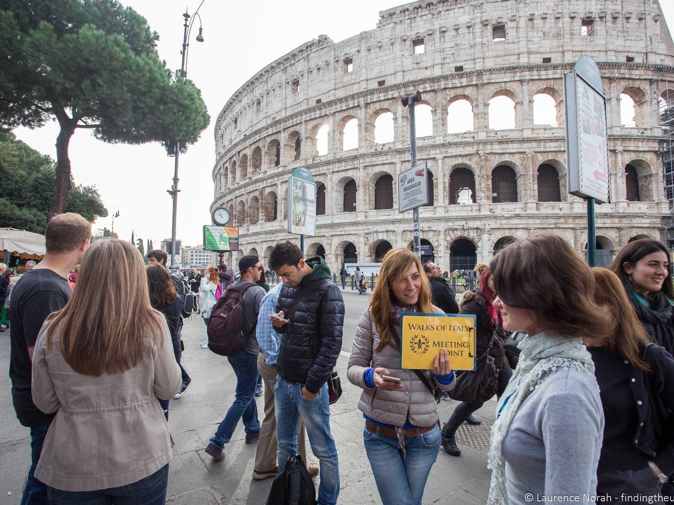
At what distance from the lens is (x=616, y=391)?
134 centimetres

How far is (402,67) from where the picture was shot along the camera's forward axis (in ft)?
82.4

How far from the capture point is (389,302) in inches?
81.0

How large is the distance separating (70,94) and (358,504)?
17.5 meters

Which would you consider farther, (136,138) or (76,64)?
(136,138)

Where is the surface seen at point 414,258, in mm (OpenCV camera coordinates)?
(486, 35, 2056)

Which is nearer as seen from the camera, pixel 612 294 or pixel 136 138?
pixel 612 294

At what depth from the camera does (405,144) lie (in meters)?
24.5

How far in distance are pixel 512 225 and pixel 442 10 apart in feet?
54.5

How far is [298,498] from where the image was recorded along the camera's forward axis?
1952mm

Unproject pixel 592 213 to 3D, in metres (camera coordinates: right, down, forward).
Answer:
(3.45, -0.53, 4.34)

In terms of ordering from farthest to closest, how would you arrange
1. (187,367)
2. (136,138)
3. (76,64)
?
(136,138), (76,64), (187,367)

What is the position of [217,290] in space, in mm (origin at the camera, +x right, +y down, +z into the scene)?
(-2871, 925, 8272)

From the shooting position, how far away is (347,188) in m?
28.4

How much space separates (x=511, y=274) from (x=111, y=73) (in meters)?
17.5

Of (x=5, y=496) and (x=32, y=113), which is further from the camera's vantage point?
(x=32, y=113)

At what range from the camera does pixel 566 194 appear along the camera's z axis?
22191 millimetres

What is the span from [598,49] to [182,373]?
102 feet

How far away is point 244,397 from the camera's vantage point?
3424 mm

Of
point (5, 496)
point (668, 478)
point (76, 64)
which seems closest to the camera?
point (668, 478)

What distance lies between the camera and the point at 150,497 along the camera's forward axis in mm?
1642

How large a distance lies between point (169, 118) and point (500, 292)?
17460 mm

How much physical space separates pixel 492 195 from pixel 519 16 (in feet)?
41.0
